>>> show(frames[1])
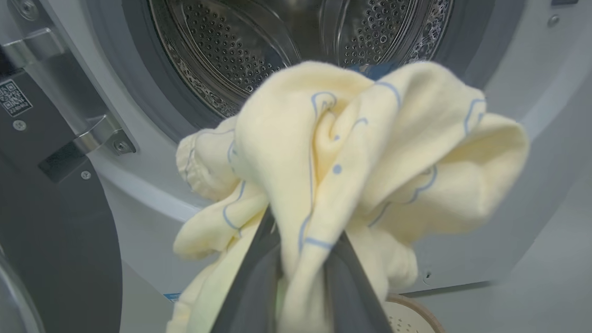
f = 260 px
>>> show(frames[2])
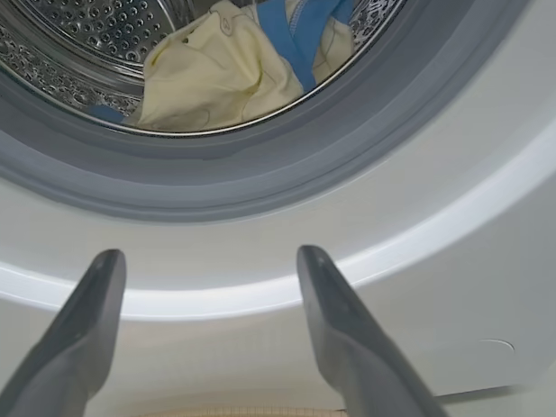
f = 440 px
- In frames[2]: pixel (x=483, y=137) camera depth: 26.9 centimeters
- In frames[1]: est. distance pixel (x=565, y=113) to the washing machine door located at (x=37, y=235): 45.1 centimeters
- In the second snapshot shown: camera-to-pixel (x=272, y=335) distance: 32.1 centimeters
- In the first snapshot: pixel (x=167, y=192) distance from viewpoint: 28.9 centimeters
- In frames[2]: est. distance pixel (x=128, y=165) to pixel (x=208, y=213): 6.0 centimeters
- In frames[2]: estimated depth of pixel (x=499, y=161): 27.7 centimeters
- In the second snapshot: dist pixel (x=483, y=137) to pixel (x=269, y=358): 20.5 centimeters
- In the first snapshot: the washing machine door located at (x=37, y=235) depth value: 17.0 centimeters
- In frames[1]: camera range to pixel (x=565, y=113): 23.3 centimeters
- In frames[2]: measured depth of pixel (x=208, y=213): 28.2 centimeters
